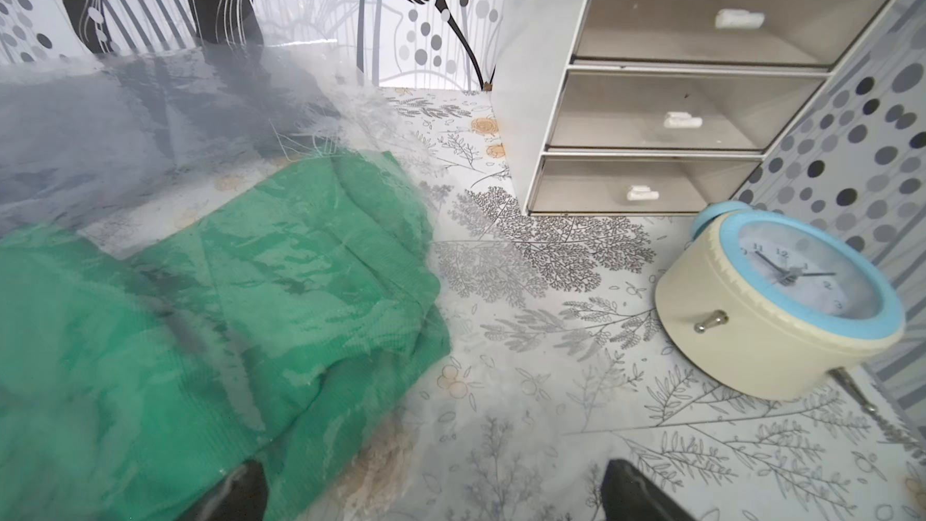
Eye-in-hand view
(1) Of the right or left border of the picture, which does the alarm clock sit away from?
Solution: left
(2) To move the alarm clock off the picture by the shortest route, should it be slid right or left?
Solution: right
